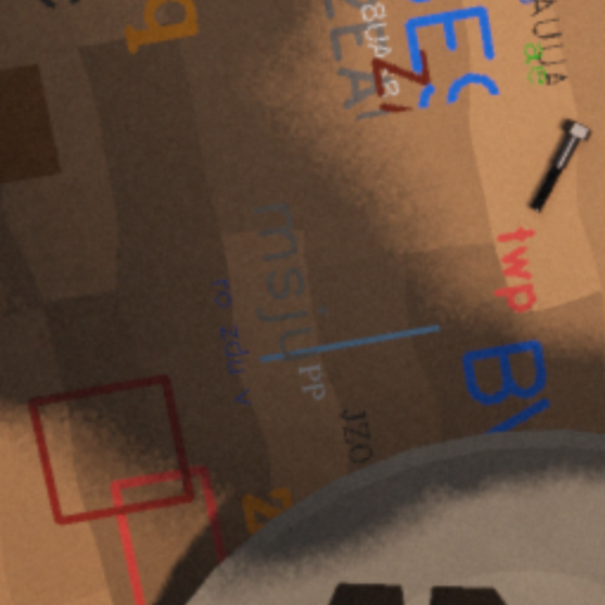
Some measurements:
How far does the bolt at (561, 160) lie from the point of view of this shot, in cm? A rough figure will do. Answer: ~19 centimetres
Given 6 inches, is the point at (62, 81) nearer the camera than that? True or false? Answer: False
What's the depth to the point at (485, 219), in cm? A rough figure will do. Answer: ~20 centimetres
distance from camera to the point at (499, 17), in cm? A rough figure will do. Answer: ~19 centimetres
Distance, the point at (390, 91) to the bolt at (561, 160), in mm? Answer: ~34 millimetres
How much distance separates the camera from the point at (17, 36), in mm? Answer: ~193 millimetres
